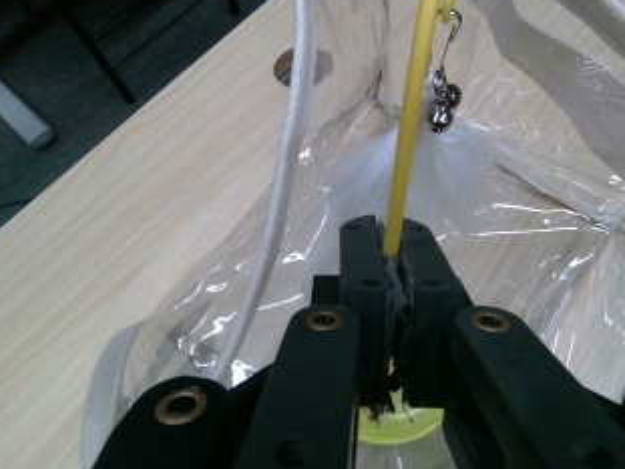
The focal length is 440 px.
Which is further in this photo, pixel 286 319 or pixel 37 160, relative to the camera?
pixel 37 160

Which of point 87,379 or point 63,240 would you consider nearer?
point 87,379

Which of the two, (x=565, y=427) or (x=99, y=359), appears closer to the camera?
(x=565, y=427)

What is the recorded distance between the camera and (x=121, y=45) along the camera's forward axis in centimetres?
136.3

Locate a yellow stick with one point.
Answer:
[410,141]

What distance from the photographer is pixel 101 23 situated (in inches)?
56.35

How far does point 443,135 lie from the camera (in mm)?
319

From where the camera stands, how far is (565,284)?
10.39 inches

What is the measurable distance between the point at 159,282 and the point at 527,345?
28.1 cm

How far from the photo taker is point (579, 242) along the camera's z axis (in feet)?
0.896

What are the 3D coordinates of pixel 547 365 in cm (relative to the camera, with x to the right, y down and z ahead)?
(3.4, 1.9, 6.0)

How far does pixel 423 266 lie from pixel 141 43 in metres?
1.499

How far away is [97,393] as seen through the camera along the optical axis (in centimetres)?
28.3

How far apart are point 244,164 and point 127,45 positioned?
1251mm

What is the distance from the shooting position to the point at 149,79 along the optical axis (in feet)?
4.234

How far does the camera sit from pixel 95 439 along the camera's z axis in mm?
272

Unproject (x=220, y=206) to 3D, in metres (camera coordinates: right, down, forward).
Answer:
(-0.067, -0.021, 0.328)

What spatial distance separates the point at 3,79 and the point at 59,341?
1.437 metres
